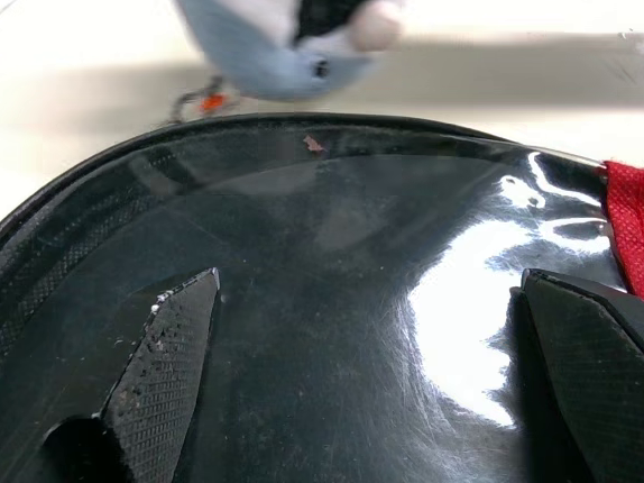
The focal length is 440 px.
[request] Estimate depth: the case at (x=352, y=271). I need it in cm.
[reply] 10.8
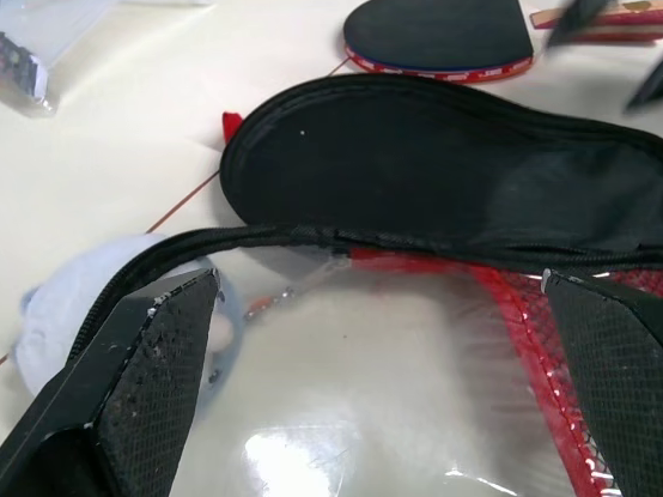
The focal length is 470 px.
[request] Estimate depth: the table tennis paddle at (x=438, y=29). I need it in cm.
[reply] 37.6
